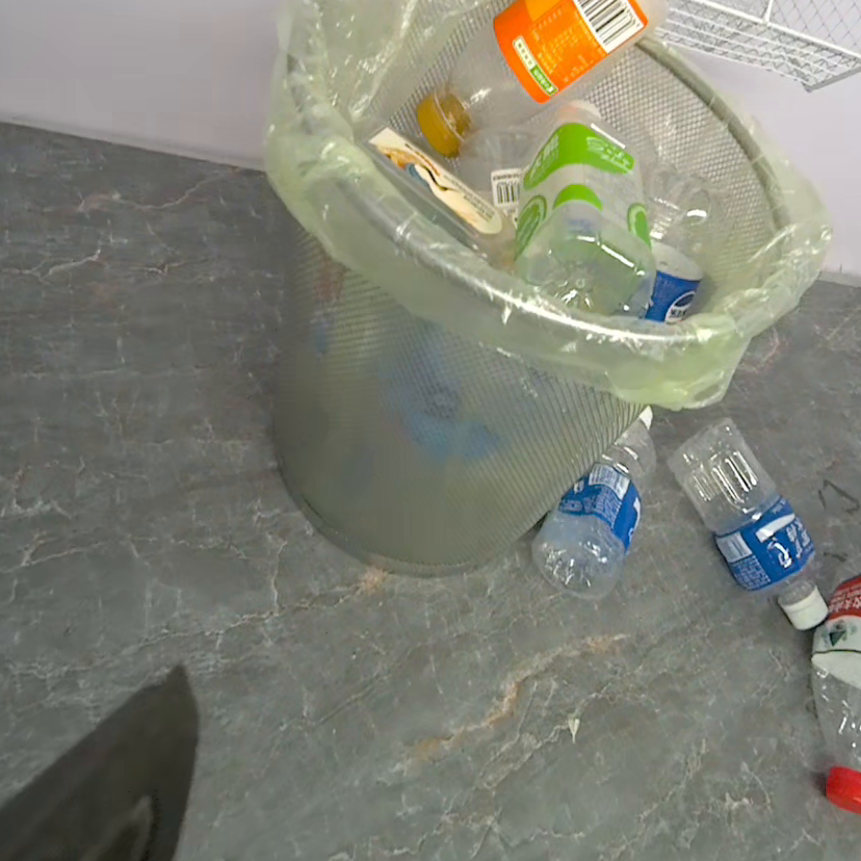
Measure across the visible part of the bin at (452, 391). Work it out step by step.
True size ≈ 19.1 cm
Opposite edges: (270, 110), (641, 408)
Size in the image = √((641 − 270)² + (408 − 110)²) = 476 px
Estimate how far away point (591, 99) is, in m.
0.465
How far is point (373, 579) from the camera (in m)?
0.468
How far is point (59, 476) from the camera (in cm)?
43.4
